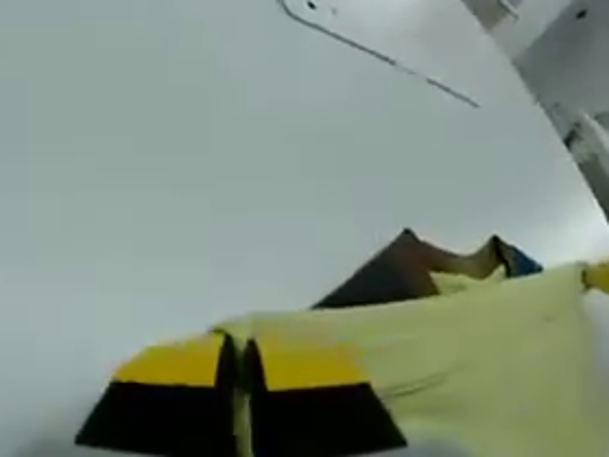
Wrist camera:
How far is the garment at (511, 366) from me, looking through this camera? 23.3 centimetres
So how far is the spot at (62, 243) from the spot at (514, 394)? 23.0 centimetres
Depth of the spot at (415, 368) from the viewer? 17.1 centimetres
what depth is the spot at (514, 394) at 22.4 centimetres
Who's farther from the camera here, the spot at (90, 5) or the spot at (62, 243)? The spot at (90, 5)
